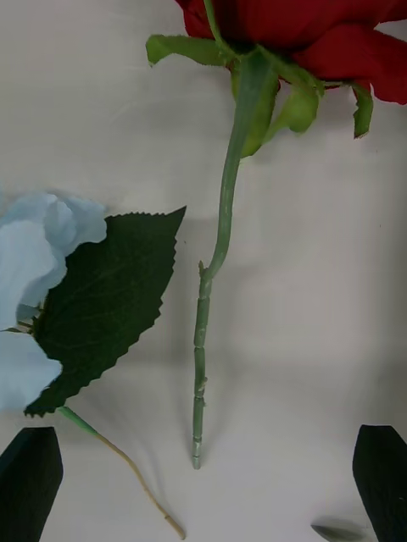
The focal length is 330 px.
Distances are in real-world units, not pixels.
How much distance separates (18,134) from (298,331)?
16.8 centimetres

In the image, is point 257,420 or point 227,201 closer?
point 227,201

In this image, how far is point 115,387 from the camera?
217 millimetres

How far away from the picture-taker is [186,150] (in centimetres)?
14.4

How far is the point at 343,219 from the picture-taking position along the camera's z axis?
0.479ft

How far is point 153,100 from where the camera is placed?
0.452 ft

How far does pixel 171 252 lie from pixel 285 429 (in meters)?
0.135

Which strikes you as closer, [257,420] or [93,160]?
[93,160]

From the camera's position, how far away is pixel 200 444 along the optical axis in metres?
0.228

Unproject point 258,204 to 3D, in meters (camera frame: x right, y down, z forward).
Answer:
(0.026, -0.030, 0.150)

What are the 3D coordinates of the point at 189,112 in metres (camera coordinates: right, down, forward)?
(-0.004, -0.066, 0.138)

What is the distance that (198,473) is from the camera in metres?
0.243

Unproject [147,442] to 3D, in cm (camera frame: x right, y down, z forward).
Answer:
(-3.7, 12.2, 23.7)

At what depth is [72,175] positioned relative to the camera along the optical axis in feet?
0.520

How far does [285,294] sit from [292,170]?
0.060 m

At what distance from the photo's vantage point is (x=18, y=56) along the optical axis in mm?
139

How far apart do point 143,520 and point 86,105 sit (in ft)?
1.048

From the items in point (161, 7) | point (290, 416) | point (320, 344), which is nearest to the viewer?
point (161, 7)

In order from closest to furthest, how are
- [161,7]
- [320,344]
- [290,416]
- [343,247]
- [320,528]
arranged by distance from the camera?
1. [161,7]
2. [343,247]
3. [320,344]
4. [290,416]
5. [320,528]

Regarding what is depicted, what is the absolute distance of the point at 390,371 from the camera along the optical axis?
6.92 inches

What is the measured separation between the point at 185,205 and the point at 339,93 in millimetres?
76

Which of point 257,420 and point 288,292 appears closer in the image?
point 288,292

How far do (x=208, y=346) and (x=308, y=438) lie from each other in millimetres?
91
